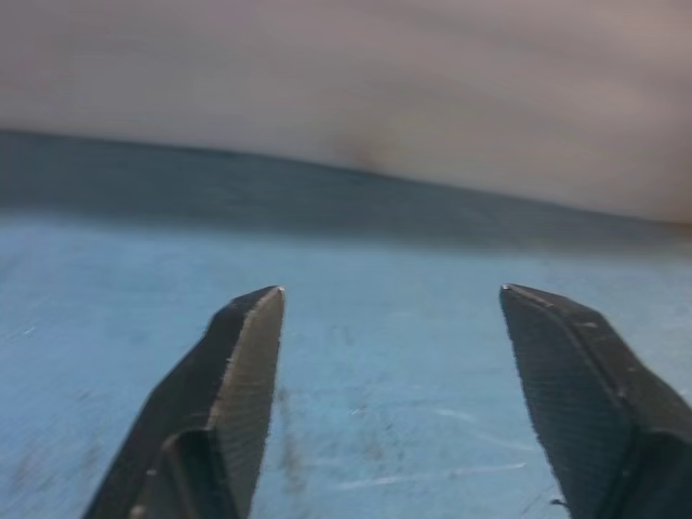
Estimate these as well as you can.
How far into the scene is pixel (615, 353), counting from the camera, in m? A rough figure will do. Looks like 0.07m.
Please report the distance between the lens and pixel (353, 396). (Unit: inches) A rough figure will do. Pixel (353, 396) sits about 10in away.
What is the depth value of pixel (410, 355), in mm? About 282mm from the camera.
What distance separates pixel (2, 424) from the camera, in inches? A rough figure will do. Looks like 7in.
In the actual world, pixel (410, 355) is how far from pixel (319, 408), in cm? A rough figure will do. 8cm or so.
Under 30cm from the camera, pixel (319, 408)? yep
